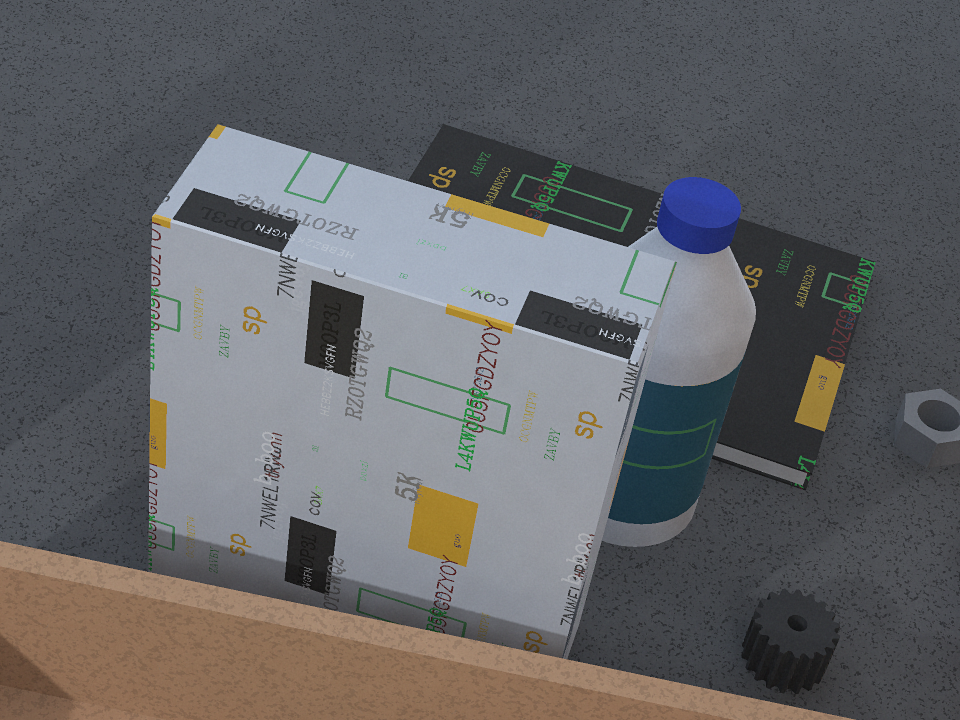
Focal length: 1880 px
Query: Any idea how far the spot at pixel (771, 21) is from the gear near (790, 641)? A rough figure will do. Write numbers in words.
Result: forty-eight centimetres
Query: How far apart, point to point, are the nut near (925, 437) and the box near (387, 394)? A rough figure will do. Write numbers in words.
Result: thirty-two centimetres
Query: What's the depth of the box near (387, 394) in this frame? A rough figure will do. Write numbers in words.
Result: sixty-four centimetres
Query: The nut near (925, 437) closer than the spot at pixel (265, 666)? Yes or no?
Result: no
